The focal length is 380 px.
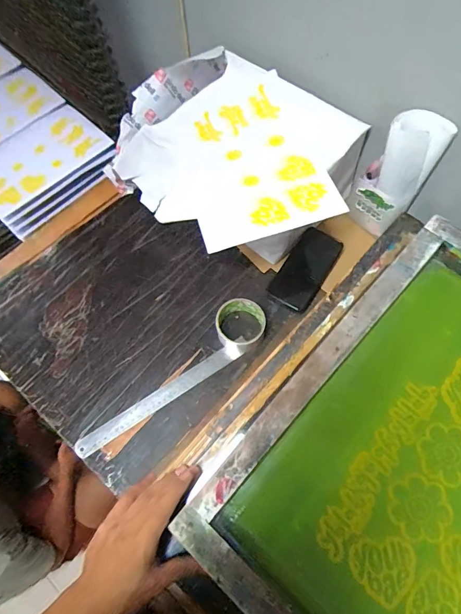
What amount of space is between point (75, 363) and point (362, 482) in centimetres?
49.6

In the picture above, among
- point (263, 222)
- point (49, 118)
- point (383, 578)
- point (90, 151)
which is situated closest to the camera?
point (383, 578)

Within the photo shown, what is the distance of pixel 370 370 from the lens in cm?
49.3

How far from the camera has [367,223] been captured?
0.73m

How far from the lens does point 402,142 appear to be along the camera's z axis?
22.31 inches

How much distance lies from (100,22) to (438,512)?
100.9 centimetres

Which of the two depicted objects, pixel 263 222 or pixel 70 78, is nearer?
pixel 263 222

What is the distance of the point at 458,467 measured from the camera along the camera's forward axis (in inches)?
16.81

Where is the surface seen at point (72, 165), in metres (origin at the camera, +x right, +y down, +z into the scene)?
(-0.397, -0.356, 0.982)

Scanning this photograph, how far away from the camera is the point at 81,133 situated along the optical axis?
1.01 m

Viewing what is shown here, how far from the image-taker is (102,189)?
0.82m

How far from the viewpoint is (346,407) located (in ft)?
1.56

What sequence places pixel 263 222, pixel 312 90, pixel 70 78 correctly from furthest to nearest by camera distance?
pixel 70 78, pixel 312 90, pixel 263 222

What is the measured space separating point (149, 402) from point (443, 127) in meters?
0.61

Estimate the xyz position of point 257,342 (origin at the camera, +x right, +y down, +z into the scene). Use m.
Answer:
(0.047, 0.062, 0.655)

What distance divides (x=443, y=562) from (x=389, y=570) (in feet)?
0.20

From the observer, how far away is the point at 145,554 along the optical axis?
36.9 centimetres

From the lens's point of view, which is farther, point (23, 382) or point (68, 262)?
point (68, 262)

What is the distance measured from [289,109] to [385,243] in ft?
1.02

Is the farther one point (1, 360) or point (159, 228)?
point (159, 228)

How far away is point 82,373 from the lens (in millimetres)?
656

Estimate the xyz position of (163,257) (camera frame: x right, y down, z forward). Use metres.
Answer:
(-0.131, -0.096, 0.752)

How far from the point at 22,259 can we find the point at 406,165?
70.3cm
